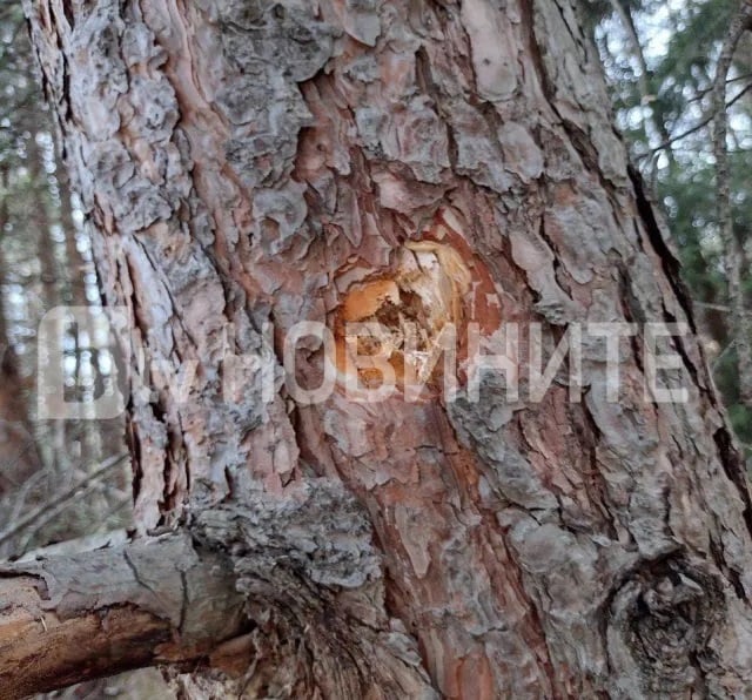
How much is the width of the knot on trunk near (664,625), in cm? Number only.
9.0
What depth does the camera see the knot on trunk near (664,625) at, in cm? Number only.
69.4
